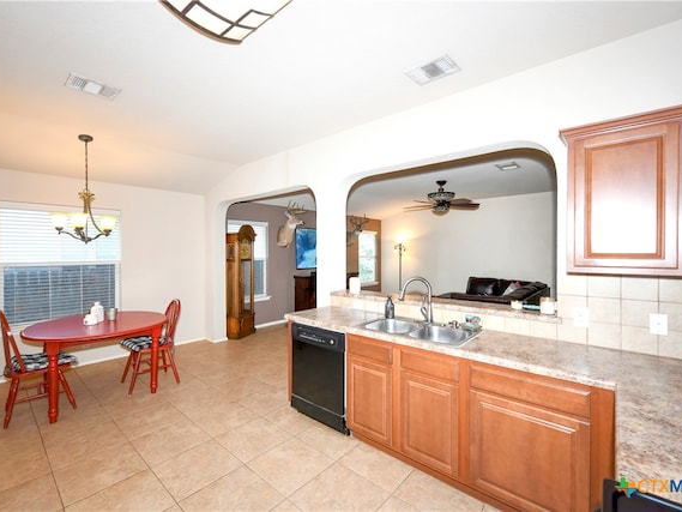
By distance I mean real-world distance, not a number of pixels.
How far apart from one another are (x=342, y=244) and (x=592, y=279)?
2.15 metres

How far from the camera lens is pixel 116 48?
194cm

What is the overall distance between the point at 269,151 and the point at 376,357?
285 cm

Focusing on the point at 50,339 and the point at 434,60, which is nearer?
the point at 434,60

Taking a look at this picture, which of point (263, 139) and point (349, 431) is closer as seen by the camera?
point (349, 431)

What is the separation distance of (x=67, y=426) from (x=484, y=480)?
3435 mm

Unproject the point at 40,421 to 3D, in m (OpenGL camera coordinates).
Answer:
(-2.77, -1.52, -2.91)

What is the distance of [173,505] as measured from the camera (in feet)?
6.44

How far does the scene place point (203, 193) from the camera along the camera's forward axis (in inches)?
214

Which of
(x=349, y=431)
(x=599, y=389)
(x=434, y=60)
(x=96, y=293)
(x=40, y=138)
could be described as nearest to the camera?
(x=599, y=389)

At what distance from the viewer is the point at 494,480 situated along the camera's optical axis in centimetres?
190

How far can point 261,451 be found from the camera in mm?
2505

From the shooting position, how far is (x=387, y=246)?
29.3 feet

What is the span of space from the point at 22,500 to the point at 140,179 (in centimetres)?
375

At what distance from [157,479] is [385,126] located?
3301 millimetres

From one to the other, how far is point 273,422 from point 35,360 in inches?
96.7

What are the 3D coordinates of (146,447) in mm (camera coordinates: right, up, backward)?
(-1549, -1528, -2537)

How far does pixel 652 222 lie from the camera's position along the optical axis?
1.66 m

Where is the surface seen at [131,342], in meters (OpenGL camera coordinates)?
(-2.47, -1.01, -3.74)

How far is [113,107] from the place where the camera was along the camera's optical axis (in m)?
2.72

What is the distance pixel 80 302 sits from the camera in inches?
172

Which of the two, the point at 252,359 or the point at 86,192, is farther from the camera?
the point at 252,359

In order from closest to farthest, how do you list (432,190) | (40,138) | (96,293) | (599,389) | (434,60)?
(599,389)
(434,60)
(40,138)
(96,293)
(432,190)
